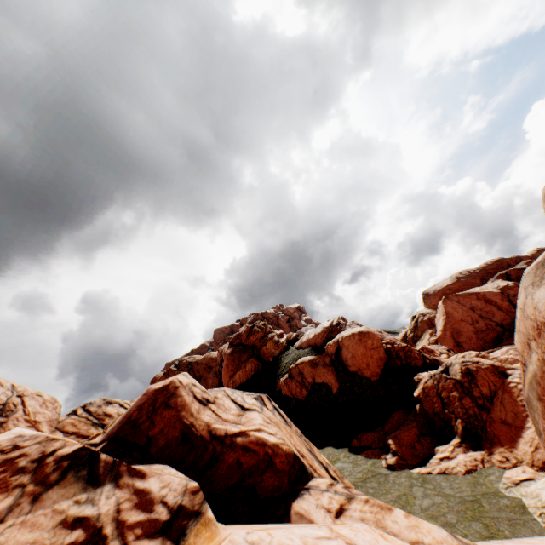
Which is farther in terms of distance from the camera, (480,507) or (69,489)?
(480,507)

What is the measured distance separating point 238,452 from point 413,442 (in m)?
15.4

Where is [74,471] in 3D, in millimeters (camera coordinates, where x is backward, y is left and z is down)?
(-6711, 4876, 4897)

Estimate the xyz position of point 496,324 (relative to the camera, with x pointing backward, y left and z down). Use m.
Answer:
(-49.25, -40.55, 9.31)

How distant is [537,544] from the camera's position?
8188 millimetres

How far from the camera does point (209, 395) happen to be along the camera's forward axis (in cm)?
1220

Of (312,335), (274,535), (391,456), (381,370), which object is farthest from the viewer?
(312,335)

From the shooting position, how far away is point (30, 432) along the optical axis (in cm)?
789

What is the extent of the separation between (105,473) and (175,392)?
3.57 metres

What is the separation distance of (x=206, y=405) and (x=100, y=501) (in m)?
5.17

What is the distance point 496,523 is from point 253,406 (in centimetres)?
1117

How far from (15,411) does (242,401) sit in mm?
74786

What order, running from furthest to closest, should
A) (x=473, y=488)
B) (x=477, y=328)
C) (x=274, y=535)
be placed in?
(x=477, y=328)
(x=473, y=488)
(x=274, y=535)

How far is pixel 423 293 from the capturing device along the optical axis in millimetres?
68875

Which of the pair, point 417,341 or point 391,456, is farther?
point 417,341

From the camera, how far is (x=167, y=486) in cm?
713

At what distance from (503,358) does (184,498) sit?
105 feet

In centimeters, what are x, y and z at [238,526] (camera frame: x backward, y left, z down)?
(-686, 85, 640)

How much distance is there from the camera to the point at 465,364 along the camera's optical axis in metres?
20.5

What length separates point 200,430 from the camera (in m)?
9.90

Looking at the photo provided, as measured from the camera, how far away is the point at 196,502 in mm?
6844

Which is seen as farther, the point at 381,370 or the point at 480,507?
the point at 381,370

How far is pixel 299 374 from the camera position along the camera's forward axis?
3191 centimetres
